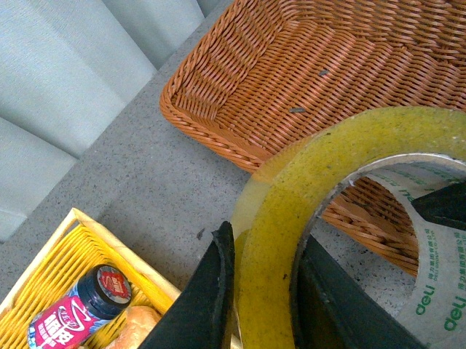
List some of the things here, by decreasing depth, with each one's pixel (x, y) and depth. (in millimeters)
brown wicker basket: [269, 75]; 331 mm
yellow basket: [80, 243]; 280 mm
small jar: [103, 292]; 243 mm
light brown object: [140, 321]; 241 mm

